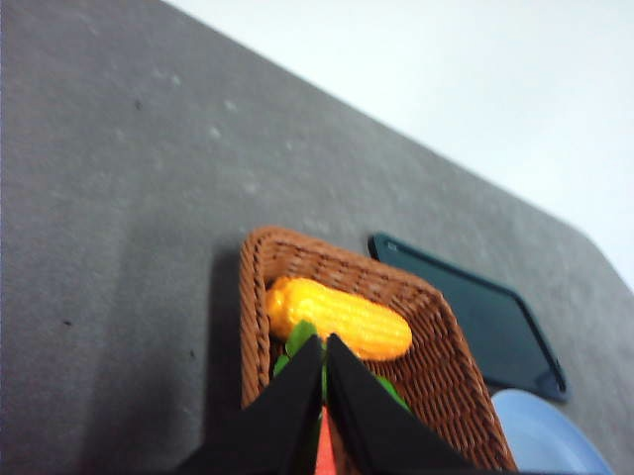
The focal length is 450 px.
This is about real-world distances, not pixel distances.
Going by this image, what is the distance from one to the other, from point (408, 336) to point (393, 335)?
0.85 inches

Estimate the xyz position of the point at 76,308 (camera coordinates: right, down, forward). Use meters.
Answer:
(-0.150, 0.042, 0.268)

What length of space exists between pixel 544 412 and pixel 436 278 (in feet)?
0.57

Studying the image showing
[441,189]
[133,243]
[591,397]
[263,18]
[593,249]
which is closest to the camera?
[133,243]

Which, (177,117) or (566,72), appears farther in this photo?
(566,72)

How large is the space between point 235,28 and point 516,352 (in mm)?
591

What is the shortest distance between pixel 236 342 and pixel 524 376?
1.151 feet

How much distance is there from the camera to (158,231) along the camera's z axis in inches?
13.54

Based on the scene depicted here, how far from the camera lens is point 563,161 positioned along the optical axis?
96.3cm

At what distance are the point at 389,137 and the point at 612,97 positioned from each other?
0.45 m

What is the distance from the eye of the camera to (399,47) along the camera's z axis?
2.397ft

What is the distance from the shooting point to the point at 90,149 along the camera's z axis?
1.179ft

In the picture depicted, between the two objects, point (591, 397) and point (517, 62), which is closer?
point (591, 397)

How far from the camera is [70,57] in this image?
422mm

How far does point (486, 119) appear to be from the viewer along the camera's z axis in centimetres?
85.6

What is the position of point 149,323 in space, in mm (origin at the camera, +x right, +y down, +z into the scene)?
(-115, 55, 289)

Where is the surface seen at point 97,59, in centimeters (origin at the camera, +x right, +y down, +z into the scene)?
(-22.8, -17.4, 44.5)

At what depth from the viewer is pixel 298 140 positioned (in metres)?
0.58

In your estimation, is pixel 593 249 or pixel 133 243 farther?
pixel 593 249

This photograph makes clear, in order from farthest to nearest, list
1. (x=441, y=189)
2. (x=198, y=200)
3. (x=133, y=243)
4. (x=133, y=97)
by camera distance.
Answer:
(x=441, y=189), (x=133, y=97), (x=198, y=200), (x=133, y=243)

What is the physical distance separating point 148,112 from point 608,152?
0.94 metres

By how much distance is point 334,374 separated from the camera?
0.10 meters

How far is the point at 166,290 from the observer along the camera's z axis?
313 mm
